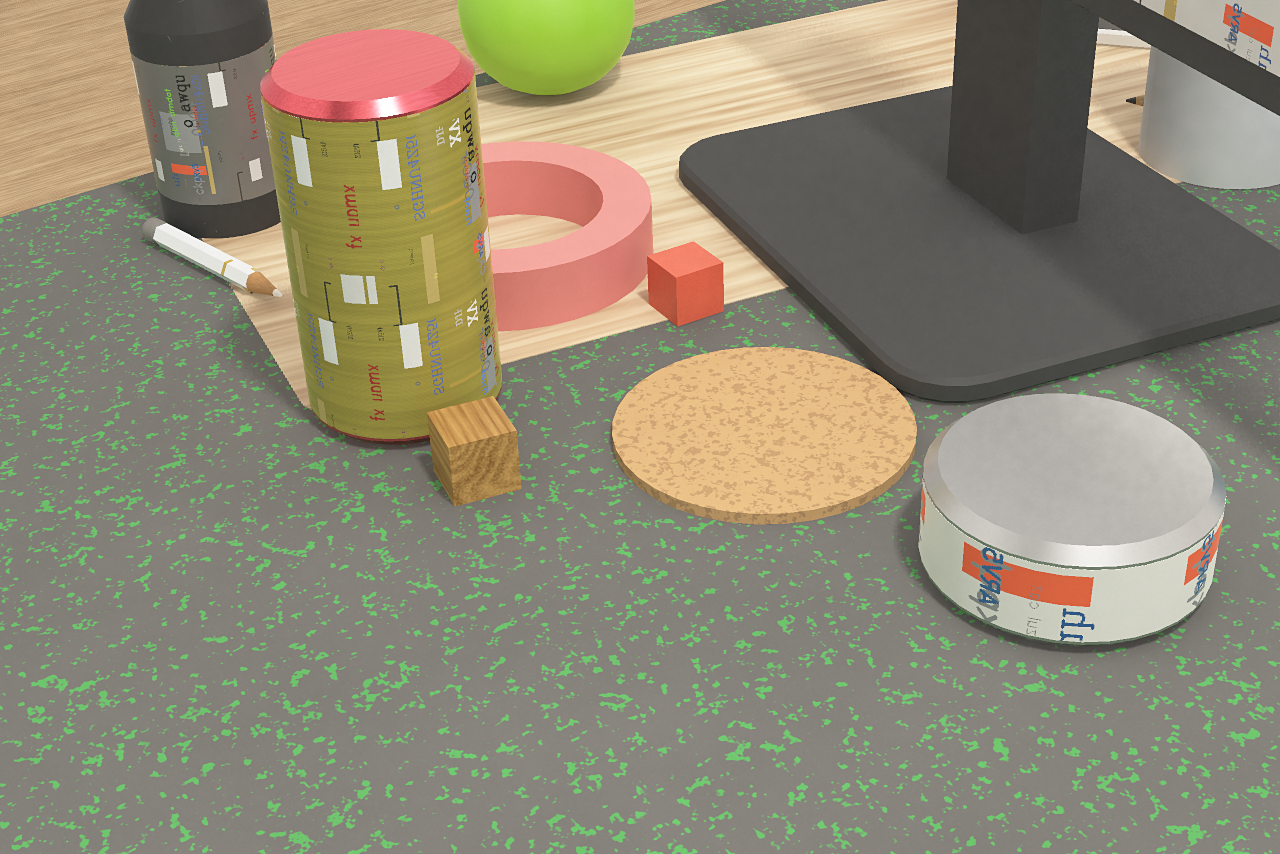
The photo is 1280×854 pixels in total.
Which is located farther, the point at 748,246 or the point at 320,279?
the point at 748,246

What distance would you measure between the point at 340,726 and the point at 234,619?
0.197ft

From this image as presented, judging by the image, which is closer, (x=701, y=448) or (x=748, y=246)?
(x=701, y=448)

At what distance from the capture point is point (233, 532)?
0.572 meters

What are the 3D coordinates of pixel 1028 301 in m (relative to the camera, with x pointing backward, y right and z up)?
(-0.655, 0.138, 0.045)

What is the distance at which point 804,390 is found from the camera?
2.042ft

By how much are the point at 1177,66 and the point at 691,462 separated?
290 mm

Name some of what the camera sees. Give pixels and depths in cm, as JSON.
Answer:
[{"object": "pencil", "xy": [208, 257], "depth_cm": 71.0}, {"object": "block", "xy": [685, 283], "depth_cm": 66.1}]

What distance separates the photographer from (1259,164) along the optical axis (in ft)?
2.426

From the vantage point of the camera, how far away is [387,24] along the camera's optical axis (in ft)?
8.852

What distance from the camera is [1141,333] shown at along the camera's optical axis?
634 millimetres

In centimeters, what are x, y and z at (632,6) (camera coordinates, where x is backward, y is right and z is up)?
(-83.1, -0.3, 19.0)

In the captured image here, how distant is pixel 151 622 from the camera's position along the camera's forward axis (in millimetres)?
536

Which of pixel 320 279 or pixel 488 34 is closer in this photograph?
pixel 320 279

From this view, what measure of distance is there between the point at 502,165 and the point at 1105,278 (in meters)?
0.240

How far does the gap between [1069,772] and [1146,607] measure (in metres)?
0.058

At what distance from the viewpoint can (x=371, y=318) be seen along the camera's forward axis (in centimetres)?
57.9

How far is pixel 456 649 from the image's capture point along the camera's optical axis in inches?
20.53
